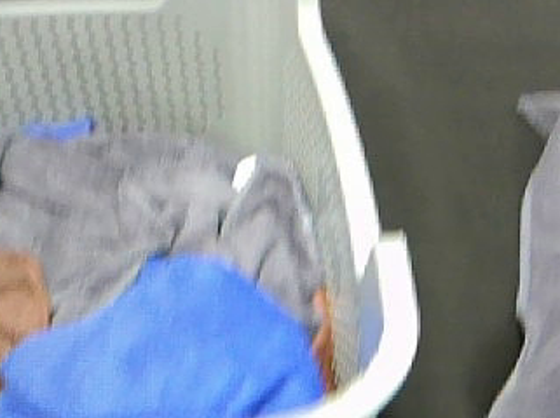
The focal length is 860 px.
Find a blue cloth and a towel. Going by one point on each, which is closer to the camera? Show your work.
Blue cloth: pixel (194, 352), depth ~ 40.1 cm
Towel: pixel (95, 204), depth ~ 47.3 cm
Depths: 40.1 < 47.3
Closer: blue cloth
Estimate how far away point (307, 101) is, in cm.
42.8
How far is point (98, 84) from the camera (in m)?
0.531
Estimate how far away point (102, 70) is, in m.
0.523
